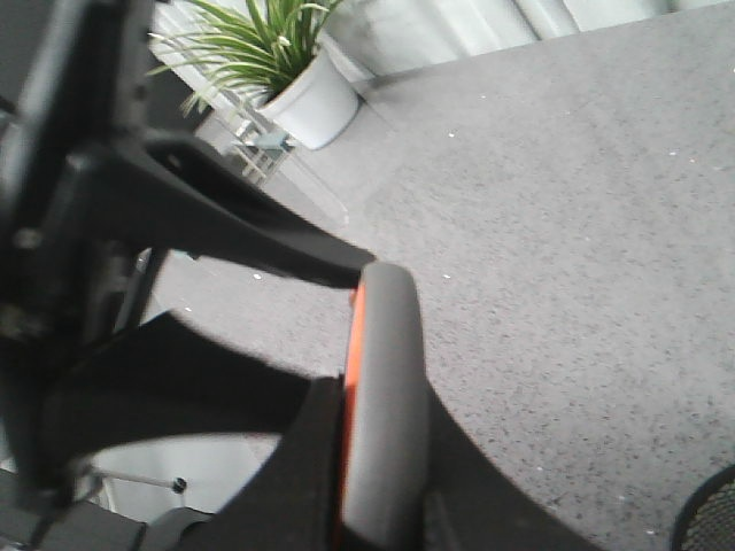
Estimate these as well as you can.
Q: distance between the surface at 438,527 and the surface at 574,533? (Unit: millimetres) Number only. -> 15
please estimate depth for the surface at 525,88
(Unit: millimetres) Number only. -> 711
How far does the surface at 574,533 lie from the point of view of this shot? (Unit: millimetres) Number only. -> 63
What's the distance to the surface at 590,179 from the camera position? (Unit: millimetres) Number only. -> 521
